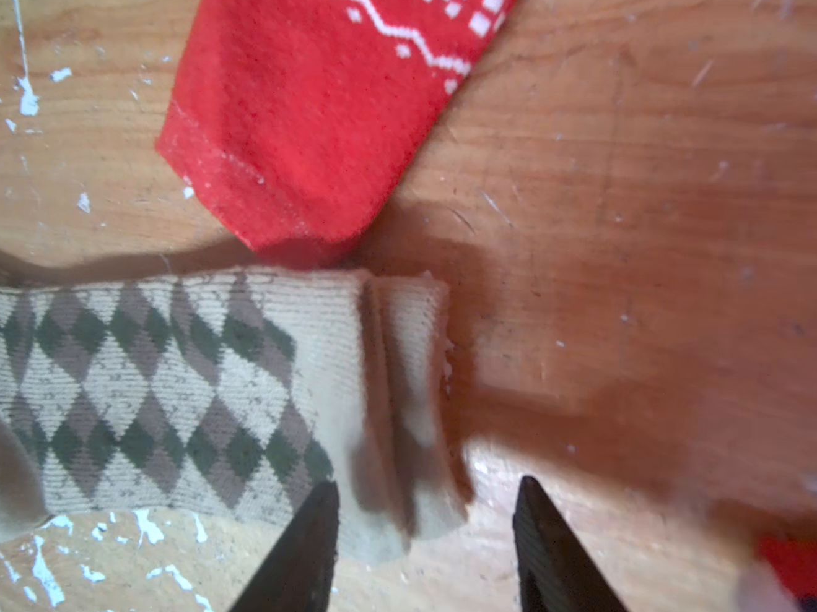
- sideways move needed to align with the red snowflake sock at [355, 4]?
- Left 0.8 in
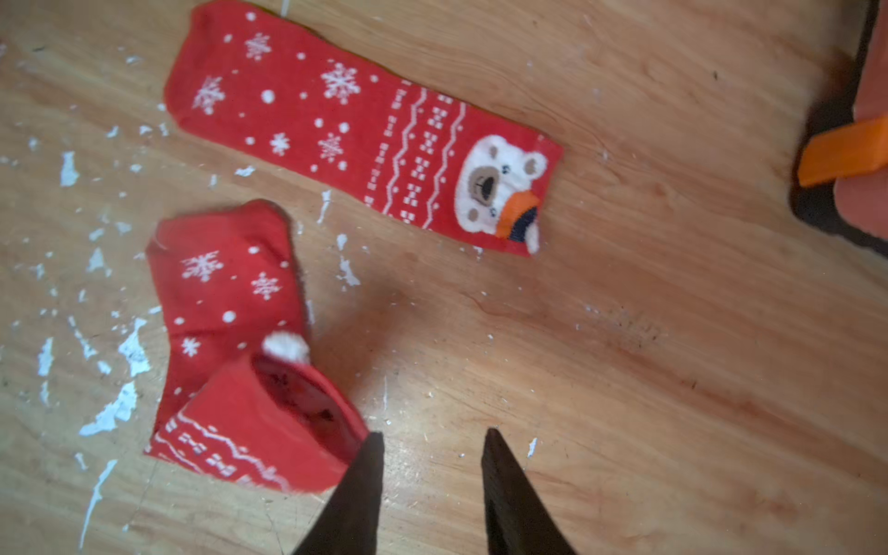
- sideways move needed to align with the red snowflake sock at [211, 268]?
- Left 5.4 in
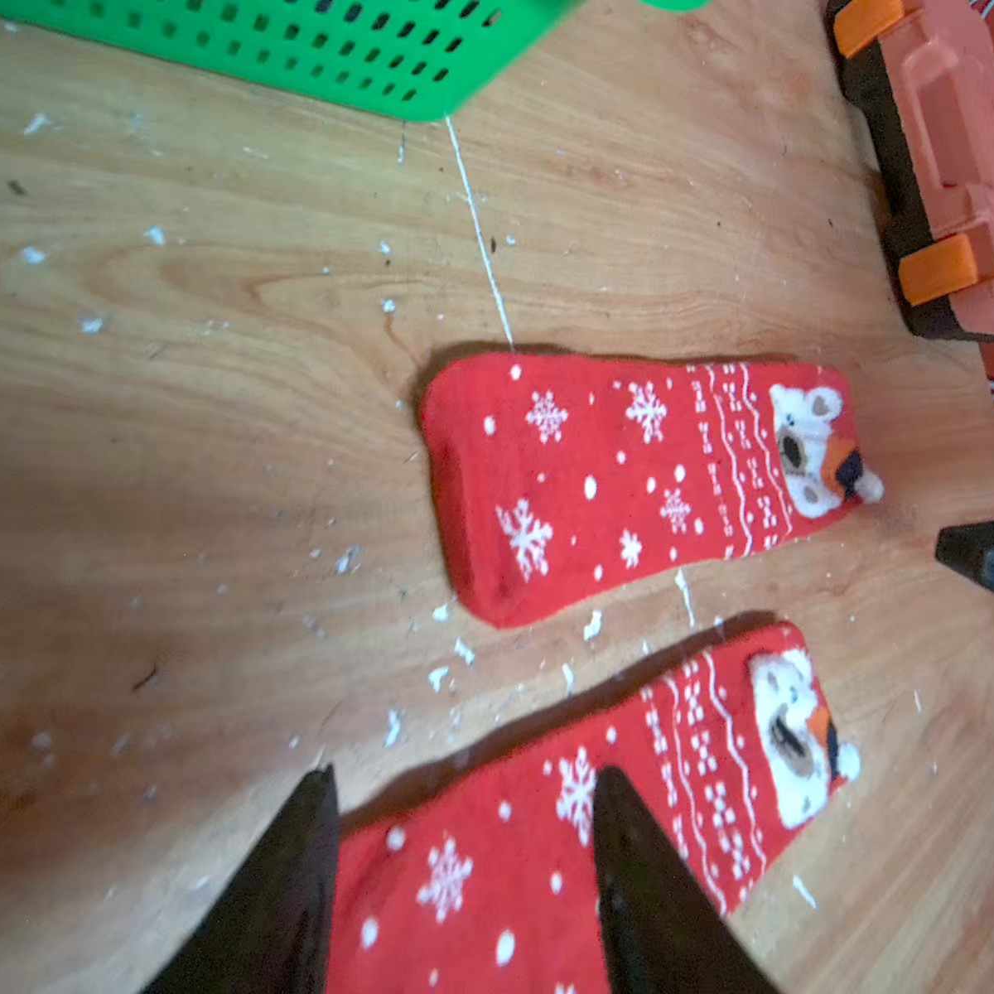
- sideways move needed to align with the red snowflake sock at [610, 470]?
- Right 2.2 in
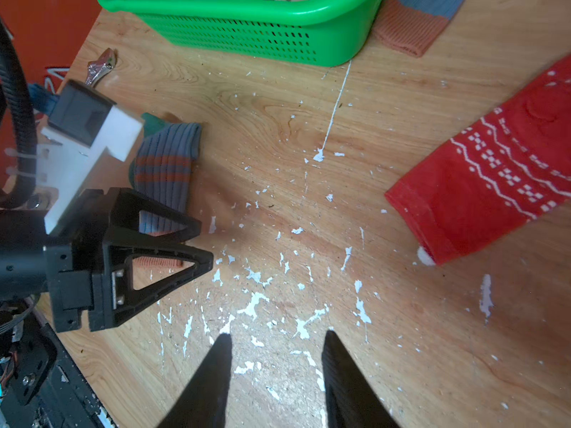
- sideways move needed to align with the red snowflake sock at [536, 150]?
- Right 7.7 in
